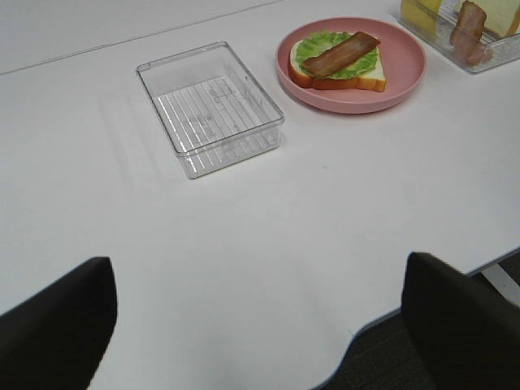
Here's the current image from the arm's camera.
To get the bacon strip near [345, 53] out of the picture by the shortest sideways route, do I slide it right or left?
right
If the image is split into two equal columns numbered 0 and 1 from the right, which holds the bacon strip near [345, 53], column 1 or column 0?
column 0
